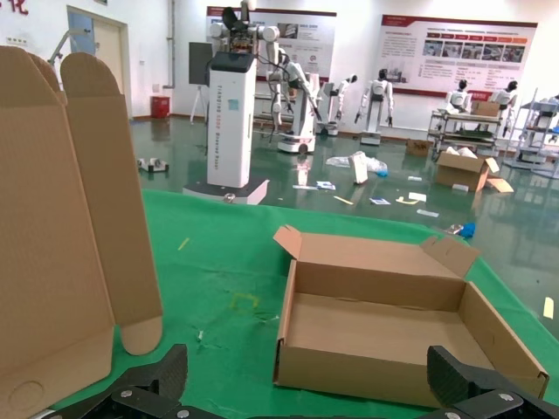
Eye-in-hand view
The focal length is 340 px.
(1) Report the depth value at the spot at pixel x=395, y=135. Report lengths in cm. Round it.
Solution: Around 619 cm
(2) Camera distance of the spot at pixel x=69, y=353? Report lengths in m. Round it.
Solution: Around 0.34 m
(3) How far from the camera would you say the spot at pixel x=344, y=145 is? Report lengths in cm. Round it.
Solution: Around 603 cm
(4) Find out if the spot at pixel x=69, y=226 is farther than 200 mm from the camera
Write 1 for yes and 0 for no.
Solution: 1
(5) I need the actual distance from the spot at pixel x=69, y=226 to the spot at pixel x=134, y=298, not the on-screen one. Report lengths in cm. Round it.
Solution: Around 11 cm
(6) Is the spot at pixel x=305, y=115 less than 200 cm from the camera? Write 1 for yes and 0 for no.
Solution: 0
